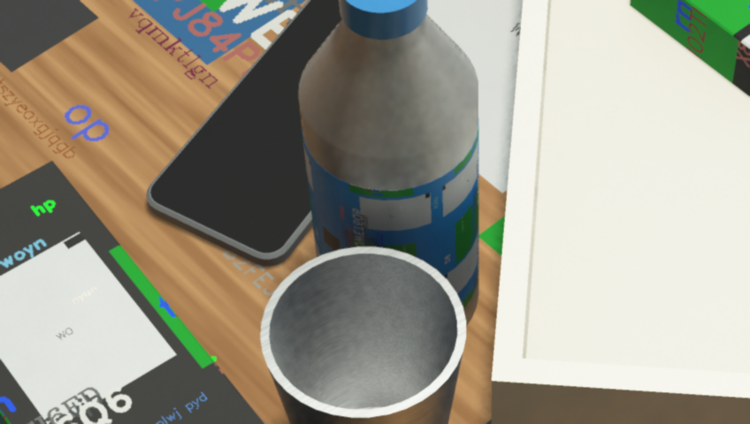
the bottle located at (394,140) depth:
65.8 centimetres.
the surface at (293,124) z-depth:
82.5 centimetres.
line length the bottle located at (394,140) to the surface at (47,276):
14.5 centimetres.
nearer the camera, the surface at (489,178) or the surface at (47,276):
The surface at (47,276).
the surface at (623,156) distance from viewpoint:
81.3 centimetres.
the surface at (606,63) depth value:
84.6 centimetres.
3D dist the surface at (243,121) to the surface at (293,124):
2.2 centimetres.
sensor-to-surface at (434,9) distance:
87.5 centimetres.
